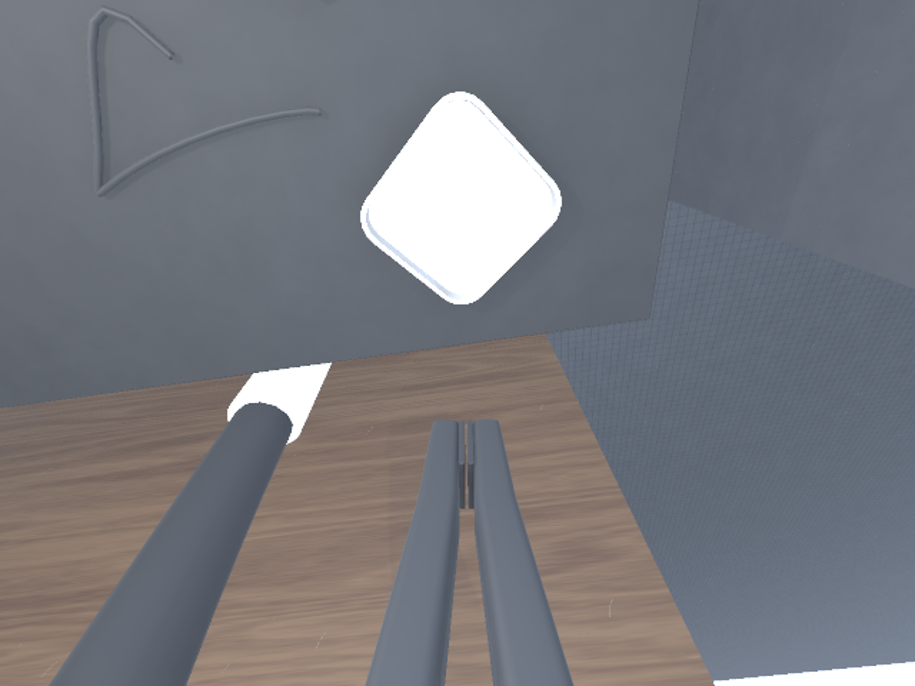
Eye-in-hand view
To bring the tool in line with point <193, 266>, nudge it left.
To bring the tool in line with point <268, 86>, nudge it left.
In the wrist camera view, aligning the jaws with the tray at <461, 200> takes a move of 3mm left and 23mm up.
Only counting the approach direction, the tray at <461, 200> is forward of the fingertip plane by 282mm.
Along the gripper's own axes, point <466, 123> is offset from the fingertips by 2mm right, 86mm up and 283mm forward.
